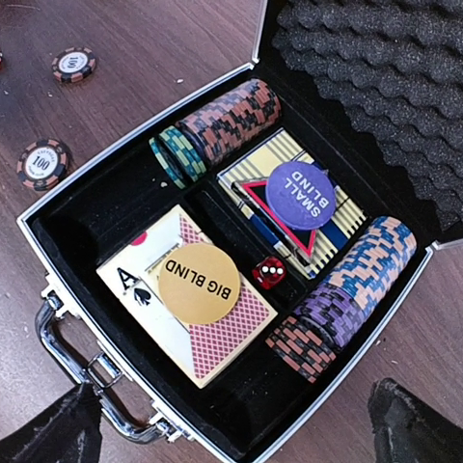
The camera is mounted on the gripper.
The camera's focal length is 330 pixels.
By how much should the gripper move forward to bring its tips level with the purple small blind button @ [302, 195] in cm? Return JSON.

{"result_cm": 13.0}

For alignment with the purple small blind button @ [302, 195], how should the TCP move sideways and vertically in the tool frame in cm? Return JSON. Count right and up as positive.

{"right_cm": 4.2, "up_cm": 2.6}

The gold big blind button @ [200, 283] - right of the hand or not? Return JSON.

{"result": false}

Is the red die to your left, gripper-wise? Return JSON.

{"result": false}

